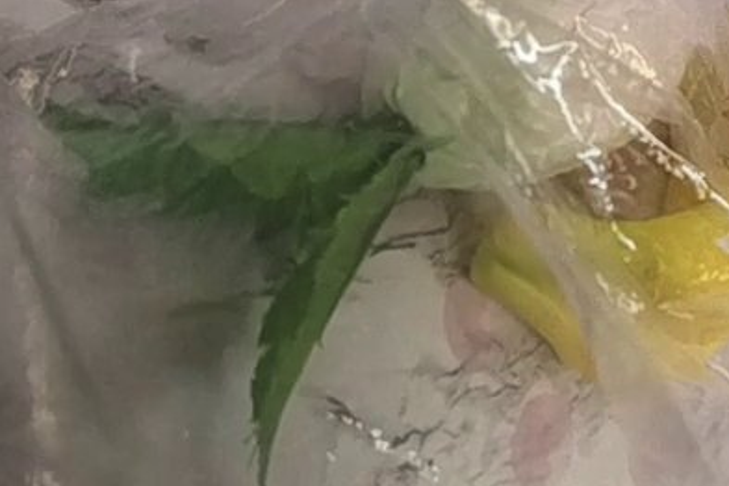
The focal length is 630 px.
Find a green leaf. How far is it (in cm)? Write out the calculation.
Position in the image: (310, 292)
Endpoints: (276, 288), (331, 314)
Span in the image = √((331 − 276)² + (314 − 288)²) = 61 px
Actual span ≈ 1.2 cm
Depth = focal length × actual span / span in the image = 630 × 1.2 / 61 = 12.4 cm
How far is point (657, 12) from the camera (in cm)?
11.6
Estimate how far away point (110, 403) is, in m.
0.099
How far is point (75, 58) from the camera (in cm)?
9.8
